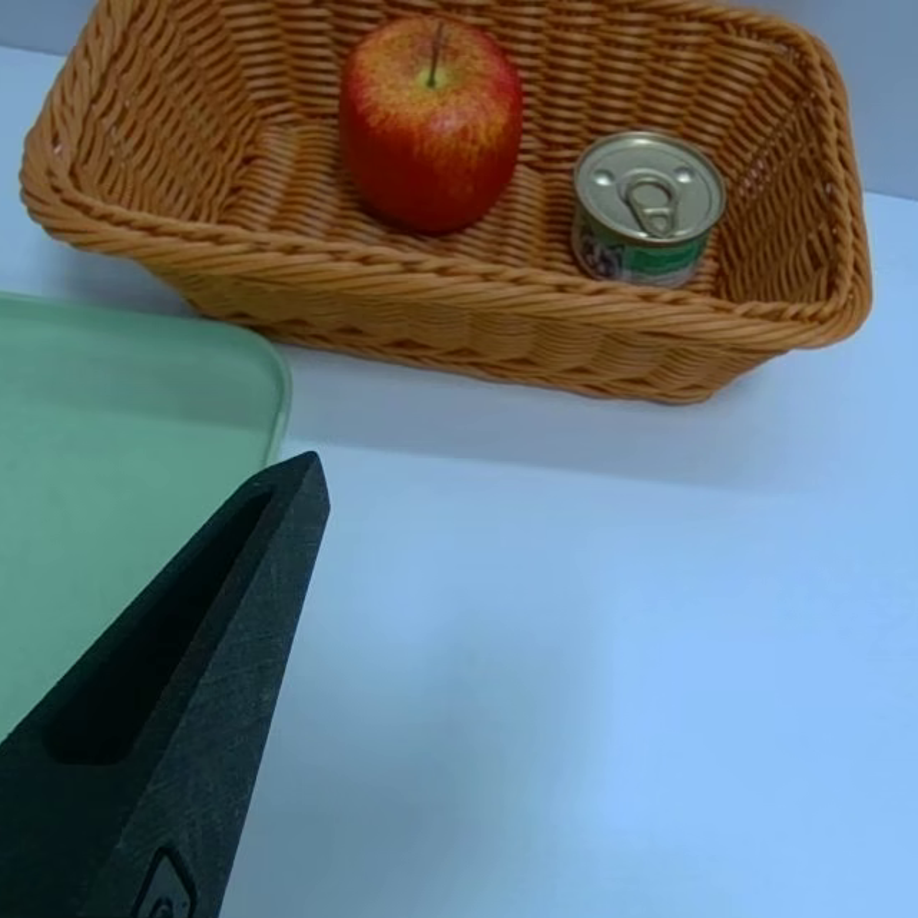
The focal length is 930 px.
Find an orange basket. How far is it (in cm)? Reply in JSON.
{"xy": [181, 176], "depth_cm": 38.0}
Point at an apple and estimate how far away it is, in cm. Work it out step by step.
Position in the image: (428, 90)
Edges: (338, 124), (520, 124)
Size in pixels = 520 - 338 = 182 px
Real size ≈ 7.3 cm
Depth = focal length × real size / size in pixels = 930 × 7.3 / 182 = 37.3 cm
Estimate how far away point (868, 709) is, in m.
0.351
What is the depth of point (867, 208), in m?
0.504
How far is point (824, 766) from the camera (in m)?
0.336
